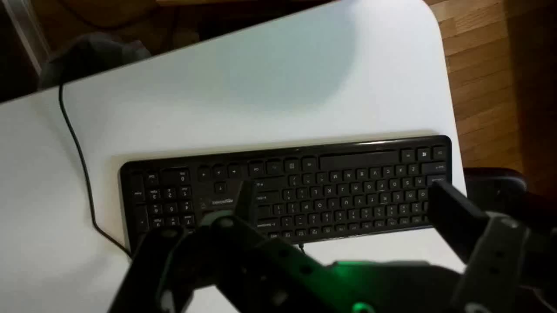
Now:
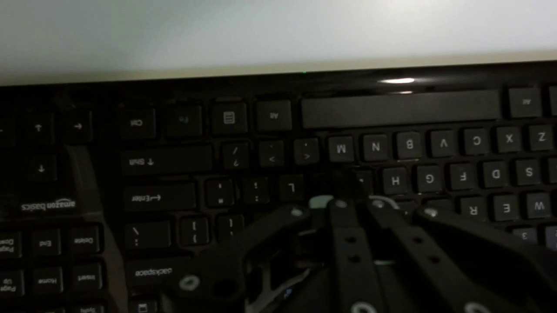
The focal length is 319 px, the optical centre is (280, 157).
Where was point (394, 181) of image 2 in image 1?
[355, 188]
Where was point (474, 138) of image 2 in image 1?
[387, 170]
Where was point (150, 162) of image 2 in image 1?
[262, 184]
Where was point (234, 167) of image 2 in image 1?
[293, 185]
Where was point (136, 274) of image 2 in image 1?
[257, 226]
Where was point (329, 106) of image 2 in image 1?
[331, 160]
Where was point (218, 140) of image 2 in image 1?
[287, 174]
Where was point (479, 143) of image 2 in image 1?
[389, 172]
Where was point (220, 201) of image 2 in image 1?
[288, 198]
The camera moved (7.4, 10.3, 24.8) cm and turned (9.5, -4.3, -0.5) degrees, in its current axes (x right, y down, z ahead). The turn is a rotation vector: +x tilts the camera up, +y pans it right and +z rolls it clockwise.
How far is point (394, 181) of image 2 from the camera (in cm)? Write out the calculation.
Match in image 1: (355, 188)
Lens distortion: small
With the camera's turn undone = (355, 188) rotated by (-9.5, 4.3, 0.5) degrees = (383, 245)
Shift in y = 245 − 181 = 64 px
Pixels from centre = 245 − 157 = 88 px
Depth = (focal length × move down − pixels from centre × move ahead) ÷ shift = (319 × 10.3 − 88 × 24.8) ÷ 64 = (3285.7 − 2182.4) ÷ 64 = 1103.3 ÷ 64 = 17.2 cm
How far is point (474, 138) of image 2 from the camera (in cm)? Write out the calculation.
Match in image 1: (387, 170)
Lens distortion: small
With the camera's turn undone = (387, 170) rotated by (-9.5, 4.3, 0.5) degrees = (417, 226)
Shift in y = 226 − 138 = 88 px
Pixels from centre = 226 − 157 = 69 px
Depth = (focal length × move down − pixels from centre × move ahead) ÷ shift = (319 × 10.3 − 69 × 24.8) ÷ 88 = (3285.7 − 1711.2) ÷ 88 = 1574.5 ÷ 88 = 17.9 cm
